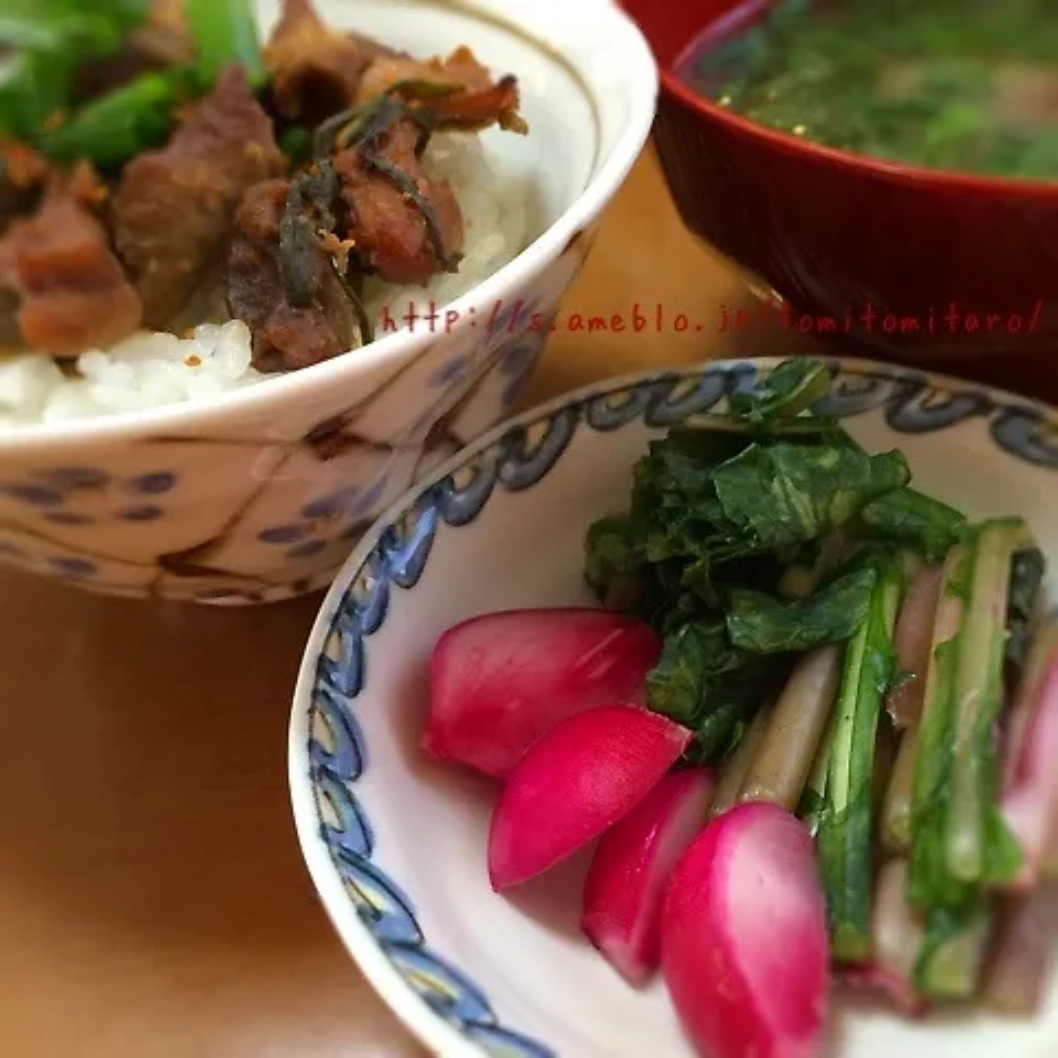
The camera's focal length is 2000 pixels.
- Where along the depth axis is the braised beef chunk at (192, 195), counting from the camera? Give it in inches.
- Its depth is about 9 inches.
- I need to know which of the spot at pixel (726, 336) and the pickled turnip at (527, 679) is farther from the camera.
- The spot at pixel (726, 336) sits farther back.
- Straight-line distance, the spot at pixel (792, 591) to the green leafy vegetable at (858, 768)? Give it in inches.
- About 1 inch apart.
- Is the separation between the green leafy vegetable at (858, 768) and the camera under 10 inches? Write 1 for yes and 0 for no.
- 1
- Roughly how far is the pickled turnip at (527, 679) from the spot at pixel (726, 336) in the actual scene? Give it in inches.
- My estimate is 3 inches.
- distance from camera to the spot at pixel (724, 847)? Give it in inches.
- Roughly 8 inches.
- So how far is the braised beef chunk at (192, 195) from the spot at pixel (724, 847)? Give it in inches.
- Just about 4 inches.
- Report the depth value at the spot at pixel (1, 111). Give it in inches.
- Looks like 9 inches.
